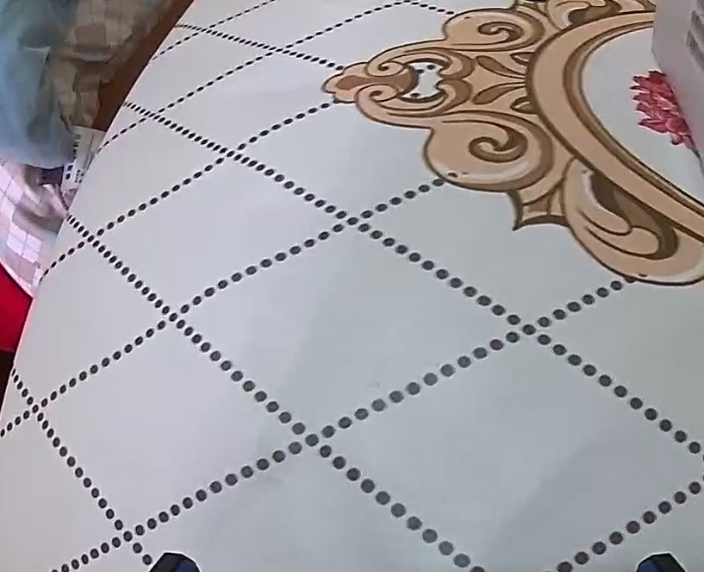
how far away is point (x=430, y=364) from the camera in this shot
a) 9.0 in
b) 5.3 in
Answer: b
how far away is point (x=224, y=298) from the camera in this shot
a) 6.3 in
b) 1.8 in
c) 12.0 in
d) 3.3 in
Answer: a
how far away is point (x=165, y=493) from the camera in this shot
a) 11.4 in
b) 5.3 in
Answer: b
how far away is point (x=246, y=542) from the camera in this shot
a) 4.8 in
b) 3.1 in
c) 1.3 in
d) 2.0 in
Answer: a
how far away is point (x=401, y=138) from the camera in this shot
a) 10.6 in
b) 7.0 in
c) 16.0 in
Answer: b
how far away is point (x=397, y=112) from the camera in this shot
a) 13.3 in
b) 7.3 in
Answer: b
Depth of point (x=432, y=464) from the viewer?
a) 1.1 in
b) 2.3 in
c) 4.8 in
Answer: c
